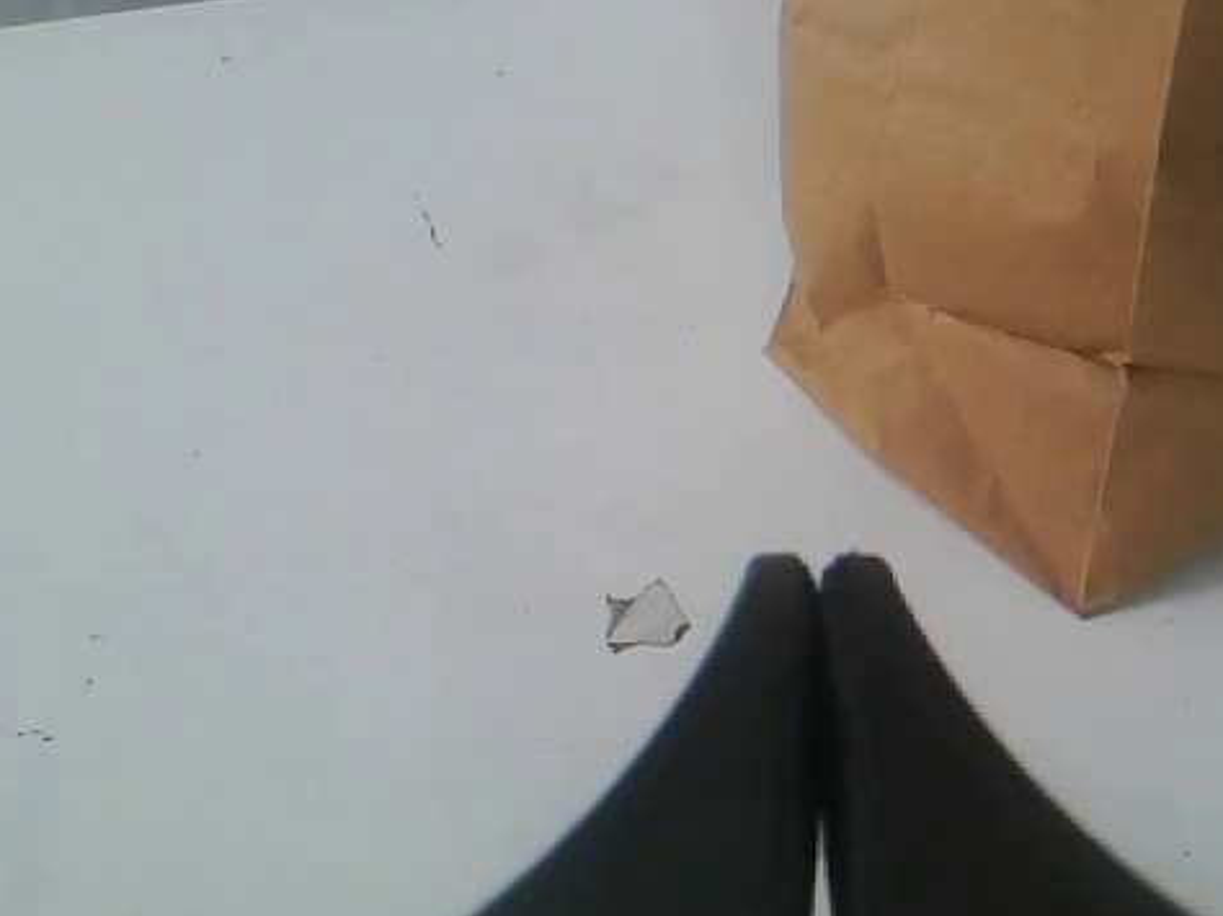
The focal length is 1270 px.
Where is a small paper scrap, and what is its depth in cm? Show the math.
Pixel: (643, 617)
Edge pixels: (607, 619), (682, 610)
Apparent size = √((682 - 607)² + (619 - 610)²) = 76 px
Real size ≈ 1.8 cm
Distance = focal length × real size / apparent size = 1270 × 1.8 / 76 = 30.1 cm
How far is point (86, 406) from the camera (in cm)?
37.4
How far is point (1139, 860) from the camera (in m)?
0.27
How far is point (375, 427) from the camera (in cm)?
37.0
